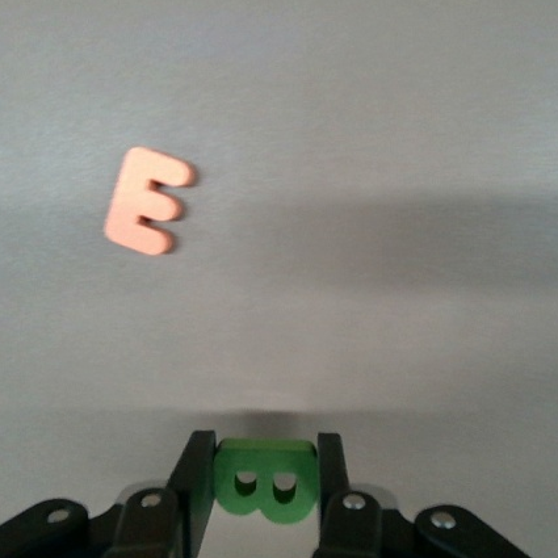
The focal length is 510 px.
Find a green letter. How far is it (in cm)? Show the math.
Position in the image: (263, 477)
Endpoints: (265, 517), (267, 440)
Size in the image = sqrt((267 - 265)^2 + (517 - 440)^2) = 77 px
True size ≈ 2.3 cm
Distance = focal length * true size / size in the image = 510 * 2.3 / 77 = 15.2 cm
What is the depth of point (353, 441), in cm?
17.8
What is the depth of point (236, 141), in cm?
16.3
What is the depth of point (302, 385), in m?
0.175
